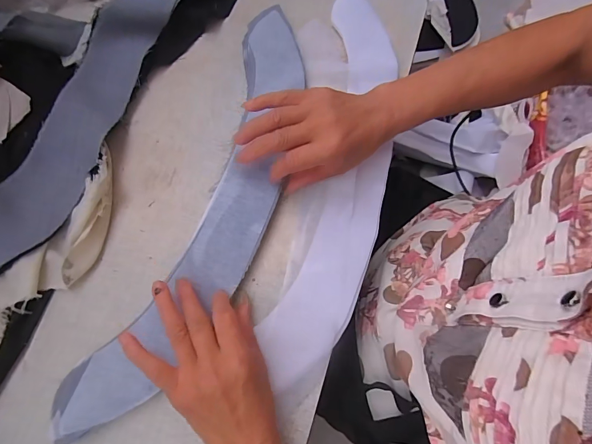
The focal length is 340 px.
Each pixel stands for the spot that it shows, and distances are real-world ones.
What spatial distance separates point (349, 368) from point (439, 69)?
0.32m

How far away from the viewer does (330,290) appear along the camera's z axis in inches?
13.40

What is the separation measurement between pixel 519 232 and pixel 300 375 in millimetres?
212

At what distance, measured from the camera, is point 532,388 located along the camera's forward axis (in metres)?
0.19

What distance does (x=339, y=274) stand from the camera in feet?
1.14

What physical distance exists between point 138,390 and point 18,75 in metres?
0.33

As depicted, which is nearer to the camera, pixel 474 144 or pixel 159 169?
pixel 159 169

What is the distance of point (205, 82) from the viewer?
0.39m

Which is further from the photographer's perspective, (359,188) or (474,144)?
(474,144)

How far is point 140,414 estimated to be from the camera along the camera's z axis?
30.4 centimetres

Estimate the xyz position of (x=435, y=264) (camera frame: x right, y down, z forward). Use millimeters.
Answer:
(129, 39, 344)

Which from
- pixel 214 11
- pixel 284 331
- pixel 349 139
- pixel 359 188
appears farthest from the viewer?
pixel 214 11

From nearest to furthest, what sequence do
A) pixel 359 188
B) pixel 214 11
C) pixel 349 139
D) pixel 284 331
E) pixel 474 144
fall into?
pixel 349 139
pixel 284 331
pixel 359 188
pixel 214 11
pixel 474 144

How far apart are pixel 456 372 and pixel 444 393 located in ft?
0.05

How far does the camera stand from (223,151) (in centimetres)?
36.8

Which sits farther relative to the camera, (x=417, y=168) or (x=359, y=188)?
(x=417, y=168)

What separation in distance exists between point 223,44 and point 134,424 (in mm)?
412

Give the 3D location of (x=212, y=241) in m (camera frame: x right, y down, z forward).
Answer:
(-0.082, 0.018, 0.328)

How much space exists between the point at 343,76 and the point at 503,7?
3.108 feet

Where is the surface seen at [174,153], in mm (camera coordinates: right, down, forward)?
(-134, -76, 362)

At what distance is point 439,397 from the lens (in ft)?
0.82

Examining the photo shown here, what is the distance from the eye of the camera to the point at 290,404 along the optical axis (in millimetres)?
323

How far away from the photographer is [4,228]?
0.947ft
